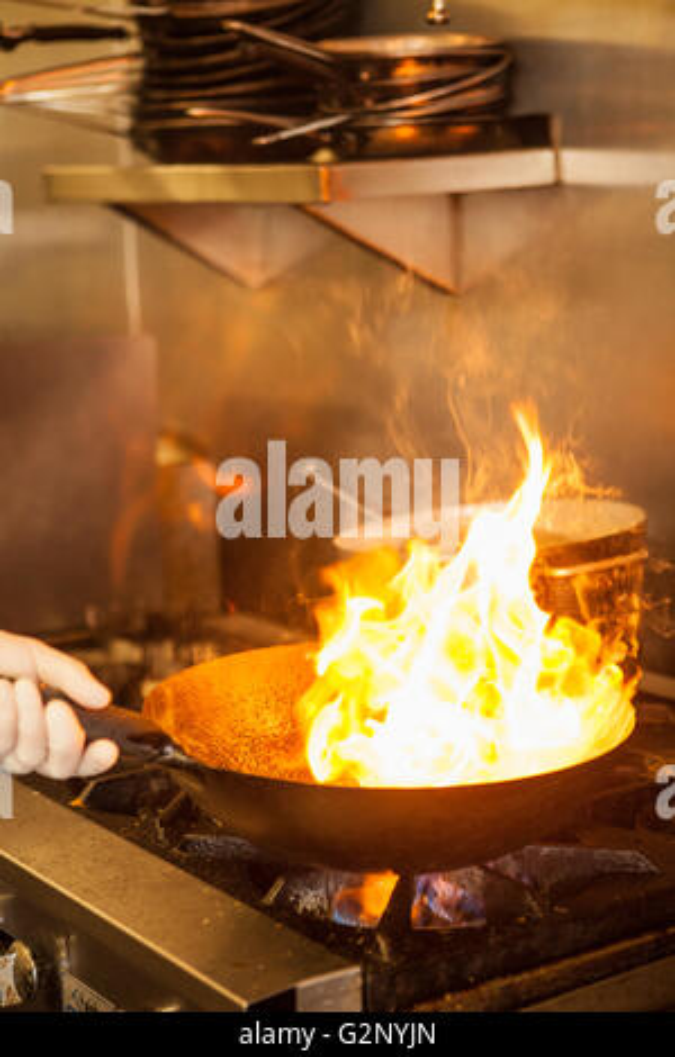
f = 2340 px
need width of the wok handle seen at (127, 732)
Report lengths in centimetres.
2.9 cm
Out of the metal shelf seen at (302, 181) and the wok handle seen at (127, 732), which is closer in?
the wok handle
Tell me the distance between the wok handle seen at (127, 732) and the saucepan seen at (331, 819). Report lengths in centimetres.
20.1 cm
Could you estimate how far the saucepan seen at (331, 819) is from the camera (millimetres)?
1538 mm
